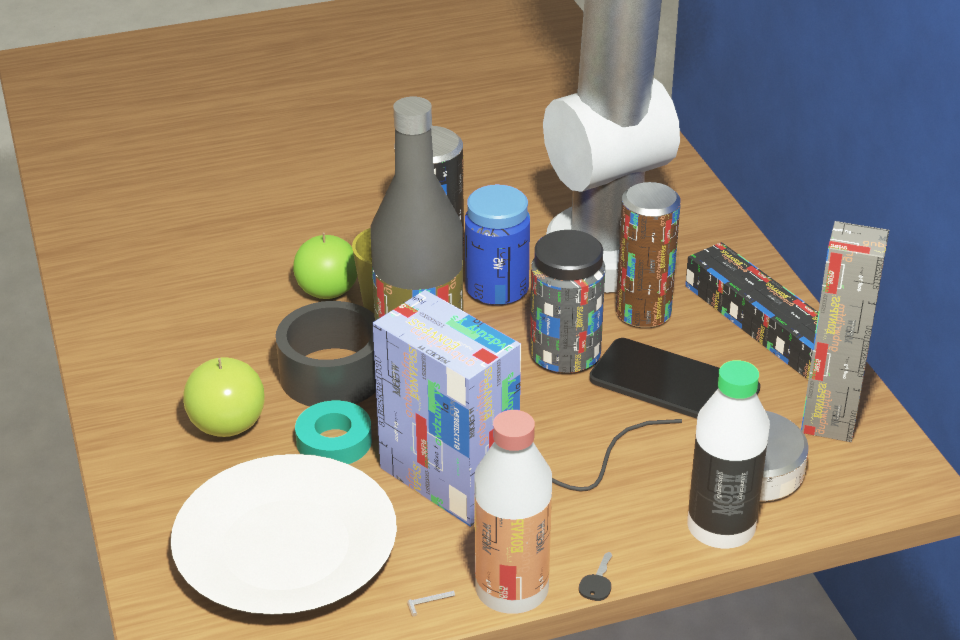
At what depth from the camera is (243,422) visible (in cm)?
143.8

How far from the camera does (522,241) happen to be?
5.166ft

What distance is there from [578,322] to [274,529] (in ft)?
1.08

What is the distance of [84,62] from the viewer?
2.00m

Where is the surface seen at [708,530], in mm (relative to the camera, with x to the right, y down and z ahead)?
(183, 169, 1350)

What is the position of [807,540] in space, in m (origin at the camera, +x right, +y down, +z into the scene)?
(0.265, 0.178, 1.363)

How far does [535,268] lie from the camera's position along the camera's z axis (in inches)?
58.49

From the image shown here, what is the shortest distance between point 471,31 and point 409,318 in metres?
0.80

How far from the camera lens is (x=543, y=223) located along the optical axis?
5.657ft

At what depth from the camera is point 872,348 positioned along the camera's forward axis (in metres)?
1.95

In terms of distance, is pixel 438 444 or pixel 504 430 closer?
pixel 504 430

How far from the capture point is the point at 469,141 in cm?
185.1

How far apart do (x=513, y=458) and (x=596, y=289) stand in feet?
0.98

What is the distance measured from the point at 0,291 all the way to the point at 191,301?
1.23m

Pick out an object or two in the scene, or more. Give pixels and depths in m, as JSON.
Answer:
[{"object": "box", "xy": [843, 329], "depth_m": 1.388}]

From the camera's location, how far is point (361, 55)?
2.01m

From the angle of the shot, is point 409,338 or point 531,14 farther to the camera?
point 531,14

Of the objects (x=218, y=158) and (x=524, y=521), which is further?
(x=218, y=158)
